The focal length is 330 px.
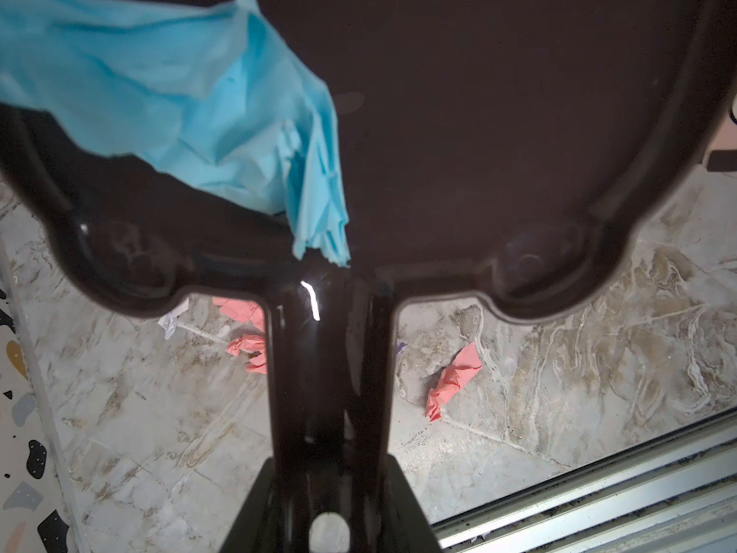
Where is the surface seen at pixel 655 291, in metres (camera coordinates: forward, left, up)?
(0.400, -0.309, -0.016)

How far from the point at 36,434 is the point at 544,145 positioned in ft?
2.124

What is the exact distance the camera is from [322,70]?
6.4 cm

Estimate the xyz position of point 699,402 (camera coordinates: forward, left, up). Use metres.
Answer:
(0.388, -0.346, -0.126)

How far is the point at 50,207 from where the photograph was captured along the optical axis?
0.061 m

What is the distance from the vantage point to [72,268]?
2.46 inches

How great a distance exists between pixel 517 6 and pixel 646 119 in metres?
0.036

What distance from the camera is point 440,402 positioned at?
366 mm

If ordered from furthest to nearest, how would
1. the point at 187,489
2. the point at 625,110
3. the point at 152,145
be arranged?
1. the point at 187,489
2. the point at 625,110
3. the point at 152,145

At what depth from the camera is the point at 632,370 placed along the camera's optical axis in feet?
1.280

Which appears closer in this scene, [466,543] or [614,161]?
[614,161]

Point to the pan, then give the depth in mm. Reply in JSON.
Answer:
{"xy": [495, 136], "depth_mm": 75}

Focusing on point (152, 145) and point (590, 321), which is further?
point (590, 321)

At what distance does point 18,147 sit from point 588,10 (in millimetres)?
117

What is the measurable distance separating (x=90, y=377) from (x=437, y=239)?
1.626 ft

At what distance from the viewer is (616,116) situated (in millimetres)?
79

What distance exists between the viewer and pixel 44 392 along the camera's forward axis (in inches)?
14.56

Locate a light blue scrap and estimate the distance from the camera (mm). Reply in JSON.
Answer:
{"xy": [194, 101], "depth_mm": 57}

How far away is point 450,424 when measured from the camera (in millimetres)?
379
